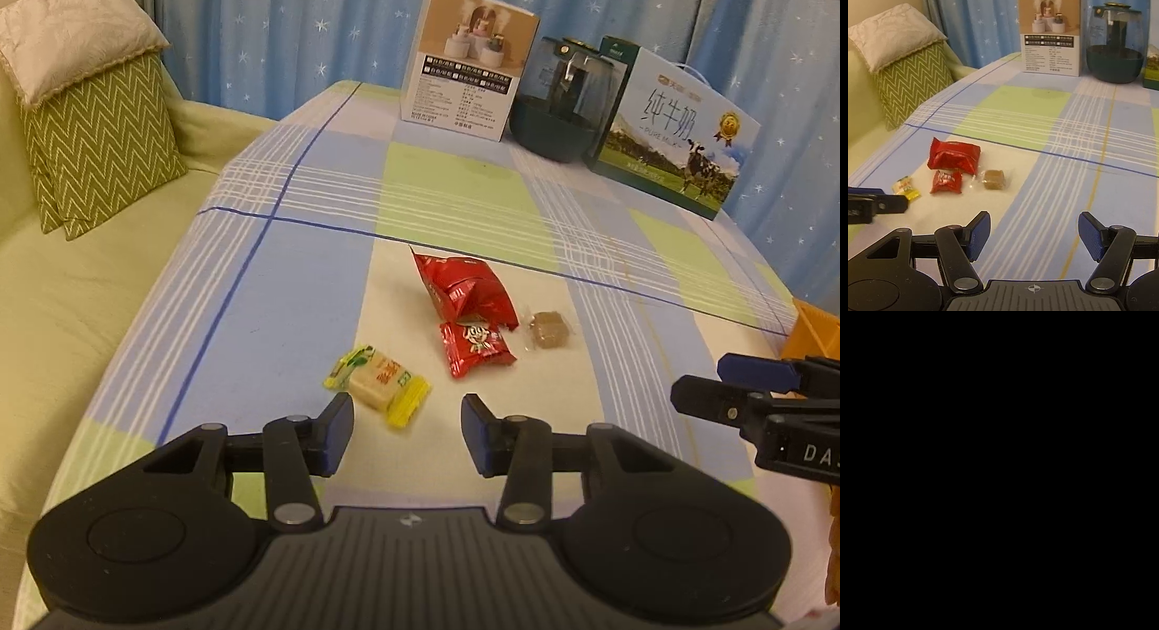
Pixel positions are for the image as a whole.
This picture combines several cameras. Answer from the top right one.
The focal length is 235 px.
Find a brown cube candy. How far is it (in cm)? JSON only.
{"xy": [994, 178], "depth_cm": 25.4}
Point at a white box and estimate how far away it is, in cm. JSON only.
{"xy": [1051, 36], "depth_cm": 44.4}
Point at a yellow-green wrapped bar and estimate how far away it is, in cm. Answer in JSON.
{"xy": [907, 188], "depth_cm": 25.0}
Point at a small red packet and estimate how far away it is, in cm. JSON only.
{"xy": [945, 181], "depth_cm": 24.8}
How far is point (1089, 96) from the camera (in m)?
0.40
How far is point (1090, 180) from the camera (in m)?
0.25
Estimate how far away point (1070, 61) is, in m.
0.47
